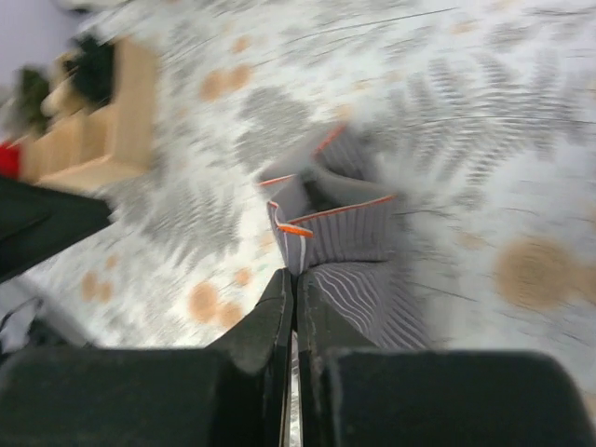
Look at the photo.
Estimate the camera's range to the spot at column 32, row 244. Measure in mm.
244 mm

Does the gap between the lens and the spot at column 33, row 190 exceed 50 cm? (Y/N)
N

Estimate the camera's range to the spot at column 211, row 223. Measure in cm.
41.7 cm

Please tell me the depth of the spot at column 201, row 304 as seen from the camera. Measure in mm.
404 mm

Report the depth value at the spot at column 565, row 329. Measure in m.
0.236 m

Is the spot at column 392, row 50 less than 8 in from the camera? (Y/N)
N

